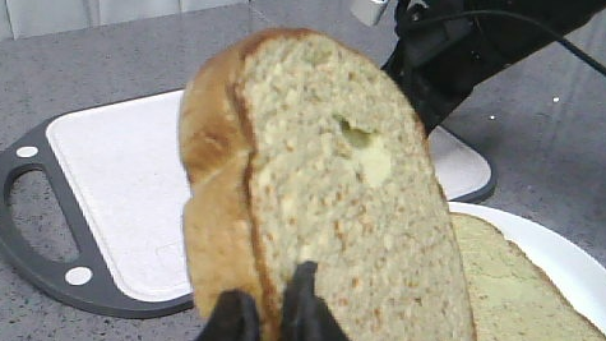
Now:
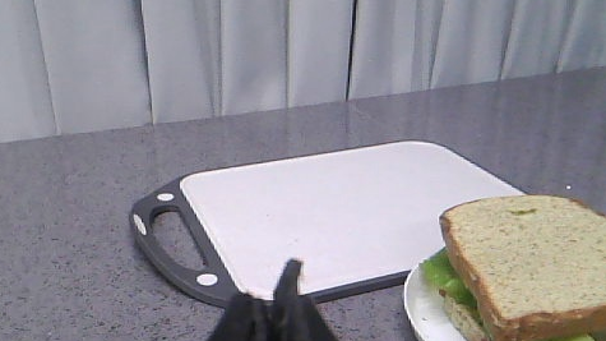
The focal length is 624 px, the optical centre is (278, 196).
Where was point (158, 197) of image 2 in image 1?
[18, 152]
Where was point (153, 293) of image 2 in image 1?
[11, 296]
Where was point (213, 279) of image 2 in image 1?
[86, 274]
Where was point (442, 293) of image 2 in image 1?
hidden
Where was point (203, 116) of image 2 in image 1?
[77, 27]
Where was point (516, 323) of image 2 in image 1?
out of view
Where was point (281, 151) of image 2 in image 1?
[173, 75]
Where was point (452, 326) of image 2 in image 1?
hidden
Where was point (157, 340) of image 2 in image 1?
out of view
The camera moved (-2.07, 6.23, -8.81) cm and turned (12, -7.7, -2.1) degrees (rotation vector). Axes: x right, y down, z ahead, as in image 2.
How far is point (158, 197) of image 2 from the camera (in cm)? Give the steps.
In image 1: (18, 152)
Lens distortion: small
With the camera's turn undone = (18, 152) rotated by (-12, 7.7, 2.1) degrees = (110, 275)
Disparity in y = 275 - 197 = 78 px
Pixels from centre = 275 - 196 = 79 px
Depth = (focal length * move down - pixels from centre * move ahead) / disparity = (624 * 6.23 - 79 * (-8.81)) / 78 = (3887.52 - (-695.99)) / 78 = 4583.51 / 78 = 58.8 cm
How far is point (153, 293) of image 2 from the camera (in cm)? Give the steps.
In image 1: (11, 296)
Lens distortion: small
With the camera's turn undone = (11, 296) rotated by (-12, 7.7, 2.1) degrees = (88, 420)
Disparity in y = 420 - 293 = 127 px
Pixels from centre = 420 - 196 = 224 px
Depth = (focal length * move down - pixels from centre * move ahead) / disparity = (624 * 6.23 - 224 * (-8.81)) / 127 = (3887.52 - (-1973.44)) / 127 = 5860.96 / 127 = 46.1 cm
